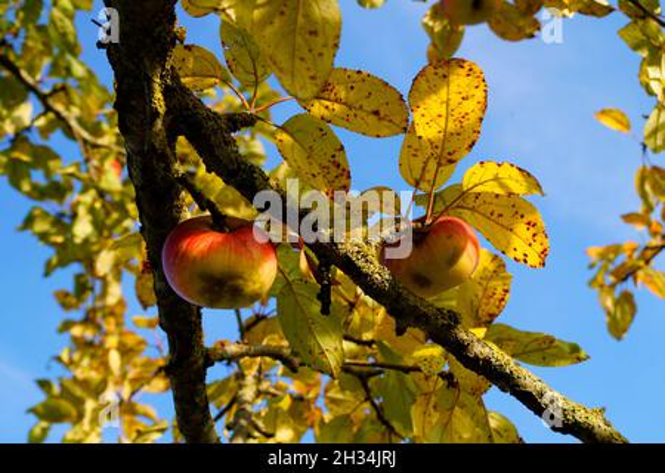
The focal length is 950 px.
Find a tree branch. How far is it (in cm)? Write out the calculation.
Location: (380, 280)
Edges: (167, 102), (624, 439)
Size in the image = sqrt((624 - 167)^2 + (439 - 102)^2) = 568 px
Actual size ≈ 32.5 cm
Distance = focal length * actual size / size in the image = 950 * 32.5 / 568 = 54.4 cm
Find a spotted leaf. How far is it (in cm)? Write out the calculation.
Location: (359, 104)
Edges: (303, 101), (408, 117)
Size in the image = sqrt((408 - 303)^2 + (117 - 101)^2) = 106 px
Actual size ≈ 6.4 cm
Distance = focal length * actual size / size in the image = 950 * 6.4 / 106 = 57.4 cm
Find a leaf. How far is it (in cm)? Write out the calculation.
Location: (500, 222)
Edges: (442, 191), (548, 250)
Size in the image = sqrt((548 - 442)^2 + (250 - 191)^2) = 121 px
Actual size ≈ 7.8 cm
Distance = focal length * actual size / size in the image = 950 * 7.8 / 121 = 61.2 cm
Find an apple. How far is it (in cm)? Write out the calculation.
Location: (219, 263)
Edges: (161, 252), (275, 274)
Size in the image = sqrt((275 - 161)^2 + (274 - 252)^2) = 116 px
Actual size ≈ 6.9 cm
Distance = focal length * actual size / size in the image = 950 * 6.9 / 116 = 56.5 cm
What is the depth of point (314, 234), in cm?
53.2
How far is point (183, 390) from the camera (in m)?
0.692
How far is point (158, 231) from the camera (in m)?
0.580
